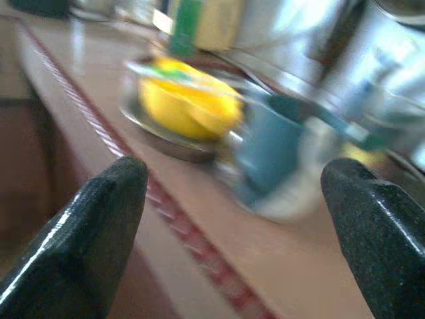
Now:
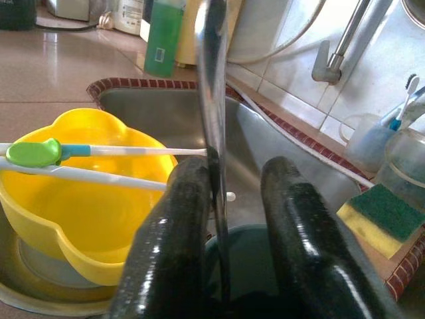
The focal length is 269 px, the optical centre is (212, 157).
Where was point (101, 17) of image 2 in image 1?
[117, 9]
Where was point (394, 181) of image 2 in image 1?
[370, 126]
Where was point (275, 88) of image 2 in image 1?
[273, 68]
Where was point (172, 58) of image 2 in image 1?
[191, 42]
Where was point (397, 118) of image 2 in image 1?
[371, 83]
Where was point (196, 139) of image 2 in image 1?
hidden
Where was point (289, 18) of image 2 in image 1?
[284, 10]
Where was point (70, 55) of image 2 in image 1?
[108, 39]
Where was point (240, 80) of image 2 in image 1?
[243, 63]
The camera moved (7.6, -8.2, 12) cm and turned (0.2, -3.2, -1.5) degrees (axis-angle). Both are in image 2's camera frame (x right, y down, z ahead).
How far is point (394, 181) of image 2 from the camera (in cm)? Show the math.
Same point in image 1: (370, 126)
Lens distortion: small
With the camera's turn undone = (370, 126) rotated by (-0.2, 3.2, 1.5) degrees = (392, 130)
Shift in y = 130 - 181 = -51 px
Pixels from centre = 130 - 157 = -27 px
Depth = (focal length × move down - pixels from centre × move ahead) / shift = (269 × (-8.2) - (-27) × 12) / (-51) = (-2205.8 - (-324)) / (-51) = -1881.8 / (-51) = 36.9 cm
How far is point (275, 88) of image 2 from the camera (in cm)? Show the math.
Same point in image 1: (273, 68)
Lens distortion: small
With the camera's turn undone = (273, 68) rotated by (-0.2, 3.2, 1.5) degrees = (291, 70)
Shift in y = 70 - 88 = -18 px
Pixels from centre = 70 - 157 = -87 px
Depth = (focal length × move down - pixels from centre × move ahead) / shift = (269 × (-8.2) - (-87) × 12) / (-18) = (-2205.8 - (-1044)) / (-18) = -1161.8 / (-18) = 64.5 cm
